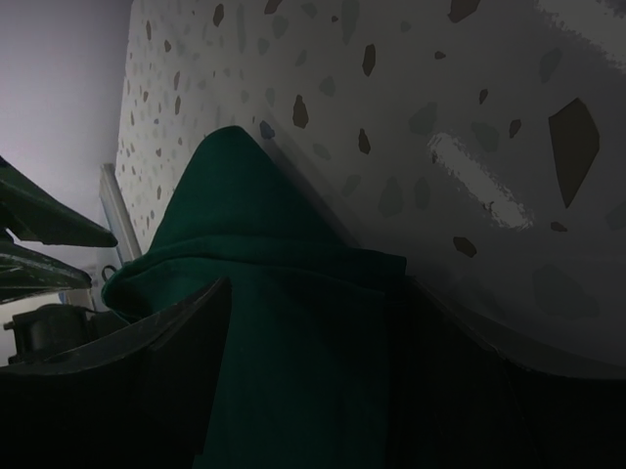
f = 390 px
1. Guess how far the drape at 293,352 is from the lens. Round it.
The drape at 293,352 is at a depth of 0.16 metres.
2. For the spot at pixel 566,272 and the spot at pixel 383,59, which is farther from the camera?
Between the spot at pixel 383,59 and the spot at pixel 566,272, the one that lies farther from the camera is the spot at pixel 383,59.
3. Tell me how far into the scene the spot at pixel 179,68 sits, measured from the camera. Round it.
The spot at pixel 179,68 has a depth from the camera of 0.36 metres.
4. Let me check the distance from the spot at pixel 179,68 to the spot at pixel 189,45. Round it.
The real-world distance between the spot at pixel 179,68 and the spot at pixel 189,45 is approximately 0.03 metres.
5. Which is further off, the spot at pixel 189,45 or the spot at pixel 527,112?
Comparing the spot at pixel 189,45 with the spot at pixel 527,112, the object at greater depth is the spot at pixel 189,45.
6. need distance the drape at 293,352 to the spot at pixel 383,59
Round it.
As the crow flies, the drape at 293,352 to the spot at pixel 383,59 is 0.14 metres.
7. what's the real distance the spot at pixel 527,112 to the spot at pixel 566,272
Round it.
The distance from the spot at pixel 527,112 to the spot at pixel 566,272 is 0.06 metres.
